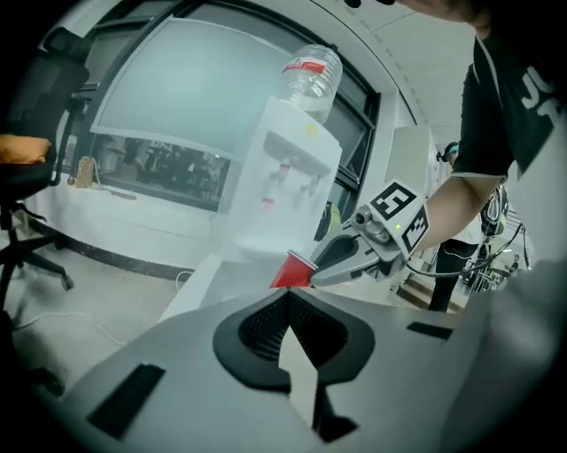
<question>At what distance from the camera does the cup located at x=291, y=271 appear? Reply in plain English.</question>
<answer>Measured from the camera, the cup located at x=291, y=271 is 20.1 centimeters away.</answer>
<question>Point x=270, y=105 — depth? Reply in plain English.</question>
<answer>The photo places point x=270, y=105 at a depth of 26.2 centimeters.</answer>
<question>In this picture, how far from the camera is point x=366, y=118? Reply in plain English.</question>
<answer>The camera's distance to point x=366, y=118 comes out to 116.1 centimeters.</answer>
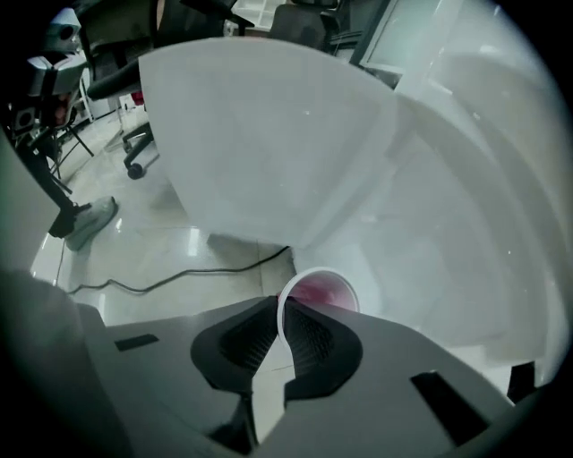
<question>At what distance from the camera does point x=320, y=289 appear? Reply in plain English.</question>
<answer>Measured from the camera, point x=320, y=289 is 12.3 centimeters away.</answer>
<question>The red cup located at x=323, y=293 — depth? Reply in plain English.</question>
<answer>The photo places the red cup located at x=323, y=293 at a depth of 12.3 centimeters.</answer>
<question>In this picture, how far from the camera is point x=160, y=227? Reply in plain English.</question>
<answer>The camera's distance to point x=160, y=227 comes out to 32.1 centimeters.</answer>
